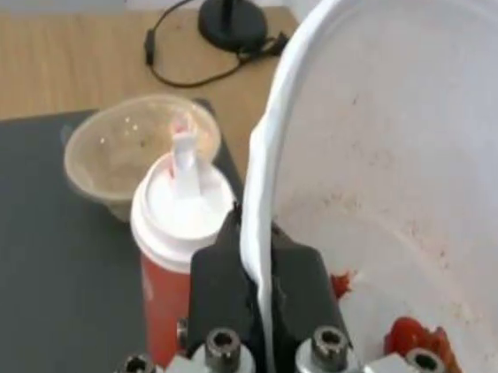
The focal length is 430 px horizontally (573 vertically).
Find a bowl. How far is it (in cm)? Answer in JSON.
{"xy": [112, 149], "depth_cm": 58.6}
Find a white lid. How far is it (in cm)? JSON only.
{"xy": [183, 198], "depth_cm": 34.0}
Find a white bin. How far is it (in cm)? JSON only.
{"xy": [457, 156], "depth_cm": 19.8}
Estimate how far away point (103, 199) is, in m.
0.499
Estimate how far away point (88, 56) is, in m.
0.763
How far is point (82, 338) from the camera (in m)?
0.480
